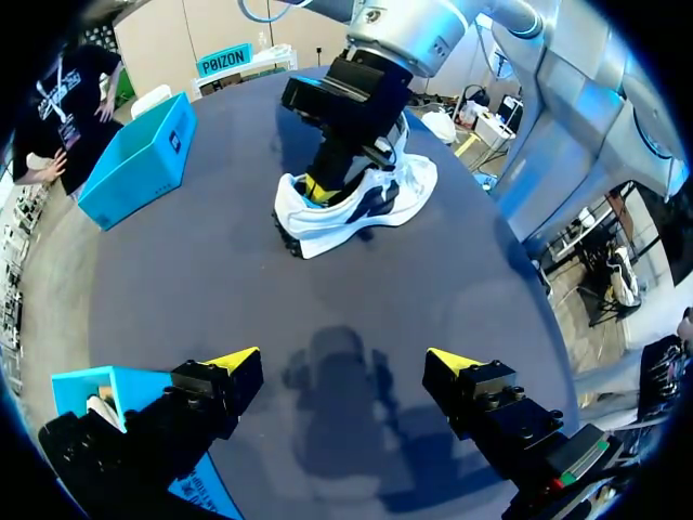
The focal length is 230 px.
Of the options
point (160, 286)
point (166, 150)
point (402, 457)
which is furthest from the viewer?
point (166, 150)

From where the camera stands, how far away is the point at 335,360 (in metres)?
0.276

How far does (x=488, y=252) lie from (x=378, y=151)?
0.278 meters

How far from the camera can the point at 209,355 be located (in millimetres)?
269

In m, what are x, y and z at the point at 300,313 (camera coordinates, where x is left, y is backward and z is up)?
(0.060, -0.302, -0.065)

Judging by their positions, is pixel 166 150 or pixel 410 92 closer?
pixel 410 92

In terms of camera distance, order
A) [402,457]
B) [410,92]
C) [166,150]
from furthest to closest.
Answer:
[166,150] > [402,457] > [410,92]

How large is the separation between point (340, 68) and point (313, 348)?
1.051ft

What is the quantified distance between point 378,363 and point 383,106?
0.953ft

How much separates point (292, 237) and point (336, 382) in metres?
0.202

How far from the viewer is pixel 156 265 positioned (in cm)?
32.5

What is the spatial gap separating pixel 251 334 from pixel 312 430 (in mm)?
154

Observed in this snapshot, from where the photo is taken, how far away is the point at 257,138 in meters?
0.473

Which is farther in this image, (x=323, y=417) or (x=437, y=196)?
(x=437, y=196)

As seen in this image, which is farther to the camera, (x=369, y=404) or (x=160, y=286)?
(x=160, y=286)

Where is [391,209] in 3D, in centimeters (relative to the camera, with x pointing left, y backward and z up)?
(-7.0, -33.2, 8.3)

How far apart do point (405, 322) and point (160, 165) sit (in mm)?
562

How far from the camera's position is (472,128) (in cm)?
186.0

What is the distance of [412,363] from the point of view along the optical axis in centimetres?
27.4

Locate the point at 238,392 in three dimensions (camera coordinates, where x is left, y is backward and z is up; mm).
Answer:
(41, -72, -49)

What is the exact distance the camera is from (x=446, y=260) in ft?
1.114

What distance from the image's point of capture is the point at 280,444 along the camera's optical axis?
22.2 centimetres

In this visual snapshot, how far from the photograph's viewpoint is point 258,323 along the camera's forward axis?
293mm
